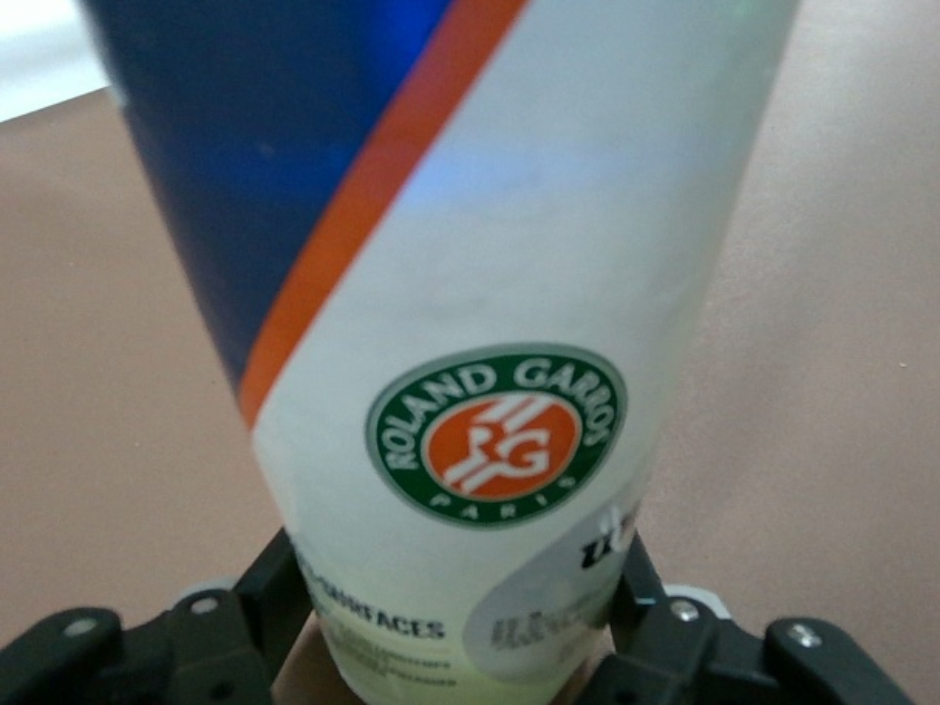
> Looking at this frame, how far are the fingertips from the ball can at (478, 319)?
approximately 12.3 centimetres
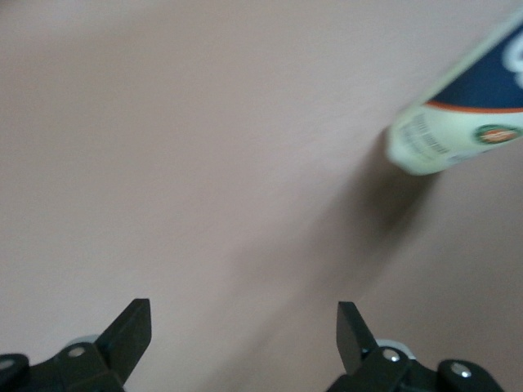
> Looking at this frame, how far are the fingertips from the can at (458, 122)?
approximately 21.1 centimetres
